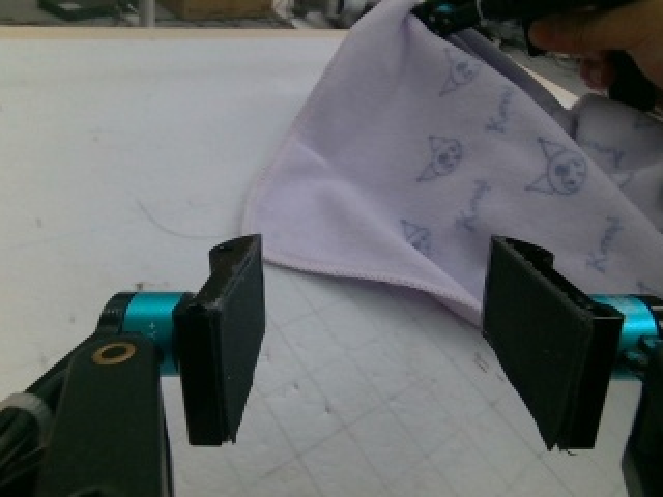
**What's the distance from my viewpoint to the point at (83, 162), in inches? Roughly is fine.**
9 in

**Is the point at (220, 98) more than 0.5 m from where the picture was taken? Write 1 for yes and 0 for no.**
0

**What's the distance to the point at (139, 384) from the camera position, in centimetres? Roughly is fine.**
6 cm

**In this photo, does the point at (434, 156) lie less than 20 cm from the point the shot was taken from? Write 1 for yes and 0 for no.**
0

